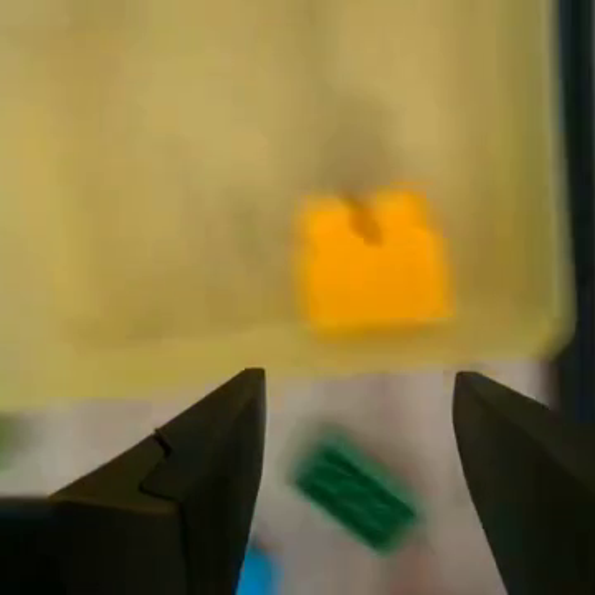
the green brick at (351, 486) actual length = 66 millimeters
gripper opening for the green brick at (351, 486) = 37 millimeters
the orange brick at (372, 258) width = 64 millimeters
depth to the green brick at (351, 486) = 265 millimeters
